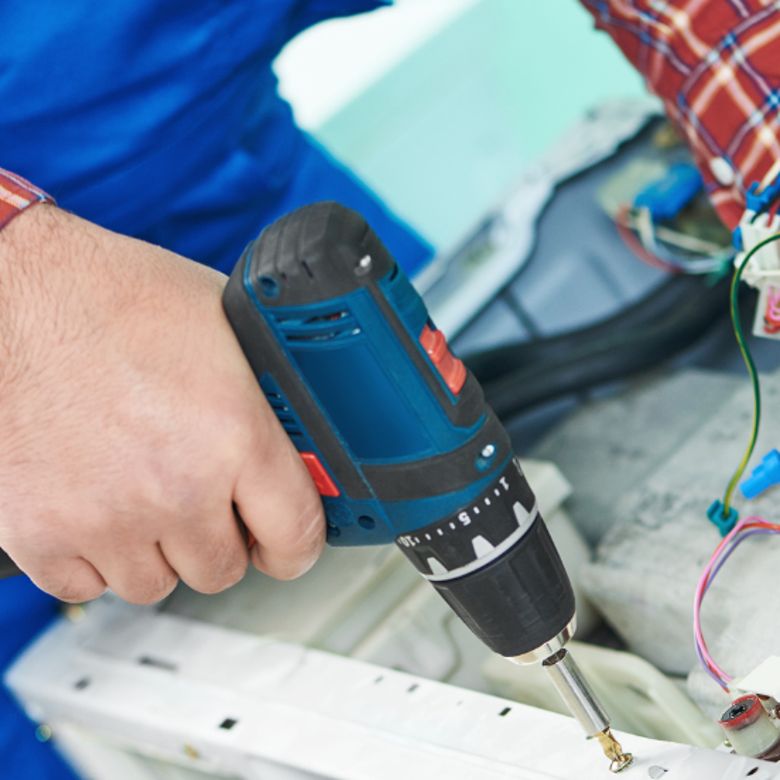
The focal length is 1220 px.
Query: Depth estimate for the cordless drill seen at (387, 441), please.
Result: 52.0cm
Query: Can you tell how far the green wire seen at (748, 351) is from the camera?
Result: 60.9cm
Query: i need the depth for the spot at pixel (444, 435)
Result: 51.1cm
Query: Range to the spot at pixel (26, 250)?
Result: 50.0cm
